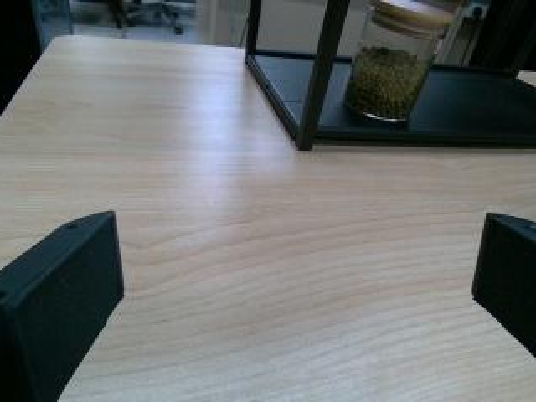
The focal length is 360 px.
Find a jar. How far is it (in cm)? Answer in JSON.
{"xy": [407, 25], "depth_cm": 27.3}
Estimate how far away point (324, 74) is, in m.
0.235
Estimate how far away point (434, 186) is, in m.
0.255
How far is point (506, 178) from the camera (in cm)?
28.2
